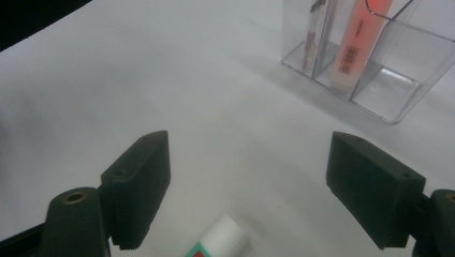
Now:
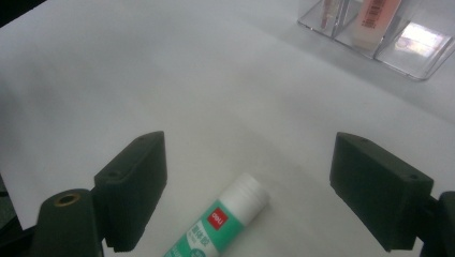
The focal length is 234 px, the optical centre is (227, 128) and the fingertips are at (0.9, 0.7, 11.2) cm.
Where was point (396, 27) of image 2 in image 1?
[371, 71]
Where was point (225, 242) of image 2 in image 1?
out of view
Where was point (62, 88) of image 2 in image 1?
[52, 119]
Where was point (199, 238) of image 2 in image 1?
out of view
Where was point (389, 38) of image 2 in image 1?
[364, 81]
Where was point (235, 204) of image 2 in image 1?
[216, 247]
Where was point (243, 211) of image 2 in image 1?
[223, 255]
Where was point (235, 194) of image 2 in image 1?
[216, 237]
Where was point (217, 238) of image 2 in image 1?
out of view
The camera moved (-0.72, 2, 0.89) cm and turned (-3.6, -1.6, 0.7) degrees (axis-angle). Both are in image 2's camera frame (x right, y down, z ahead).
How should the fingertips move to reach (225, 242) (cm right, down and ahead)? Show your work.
Match in image 1: out of view, so can't triangulate
Estimated depth: about 14.1 cm
Right of the camera = (x - centre x) * depth / focal length = (225 - 227) * 14.1 / 234 = -0.1 cm
Down from the camera = (y - centre y) * depth / focal length = (242 - 128) * 14.1 / 234 = 6.9 cm
From the fingertips = (right, down, depth) - fingertips = (-0.1, 6.9, 14.1) - (0.9, 0.7, 11.2) = (-1.0, 6.2, 2.9) cm
If I closed now, would that point be between the fingertips? no
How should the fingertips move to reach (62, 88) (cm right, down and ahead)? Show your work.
Match in image 1: (52, 119)
Lens distortion: small
Corrected for the turn = (52, 119) rotated by (3.6, 1.6, -0.7) degrees = (61, 107)
Disparity in y = 107 - 88 = 19 px
Pixels from centre = 107 - 128 = -21 px
Depth = (focal length * move down - pixels from centre * move ahead) / disparity = (234 * 2 - (-21) * 0.89) / 19 = (468 - (-18.69)) / 19 = 486.69 / 19 = 25.6 cm
Right of the camera: about -18.2 cm
Down from the camera: about -4.5 cm
From the fingertips = (right, down, depth) - fingertips = (-18.2, -4.5, 25.6) - (0.9, 0.7, 11.2) = (-19.1, -5.2, 14.4) cm
If I closed now, would that point be between the fingertips? no
